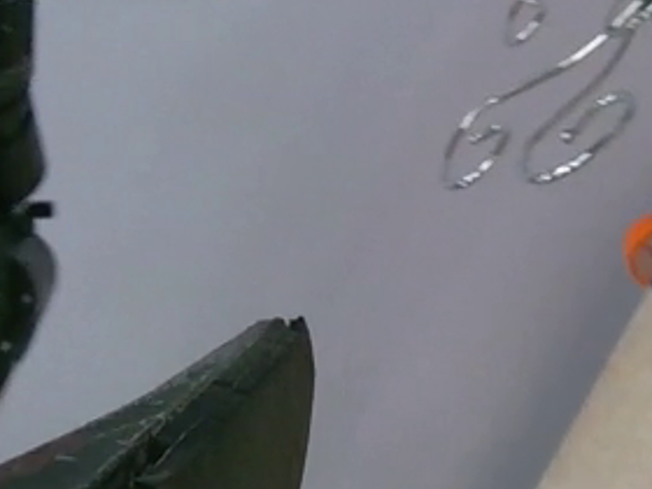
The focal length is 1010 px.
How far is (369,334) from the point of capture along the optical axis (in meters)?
0.947

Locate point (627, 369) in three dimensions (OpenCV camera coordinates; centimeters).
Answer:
(27.4, 11.5, 89.5)

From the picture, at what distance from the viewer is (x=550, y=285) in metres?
0.983

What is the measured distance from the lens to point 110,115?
895 mm

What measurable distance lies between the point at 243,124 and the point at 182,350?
0.662ft

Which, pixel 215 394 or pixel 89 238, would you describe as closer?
pixel 215 394

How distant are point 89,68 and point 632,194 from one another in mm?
524

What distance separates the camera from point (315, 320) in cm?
93.6

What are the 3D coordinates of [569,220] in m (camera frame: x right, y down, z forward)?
(0.242, -0.024, 0.985)

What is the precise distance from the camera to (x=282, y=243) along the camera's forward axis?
3.046 ft

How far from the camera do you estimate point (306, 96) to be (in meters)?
0.928

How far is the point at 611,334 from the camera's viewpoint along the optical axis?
0.998 metres

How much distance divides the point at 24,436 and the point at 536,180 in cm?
50.1

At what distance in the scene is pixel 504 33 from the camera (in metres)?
0.964

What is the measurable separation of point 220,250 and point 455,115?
250mm

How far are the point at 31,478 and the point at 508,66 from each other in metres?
0.917

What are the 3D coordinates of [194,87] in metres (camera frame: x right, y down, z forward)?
(-0.109, -0.136, 0.907)

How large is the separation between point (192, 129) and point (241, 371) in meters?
0.801

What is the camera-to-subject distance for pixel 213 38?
0.910 m

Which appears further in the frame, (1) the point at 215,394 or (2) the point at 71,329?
(2) the point at 71,329
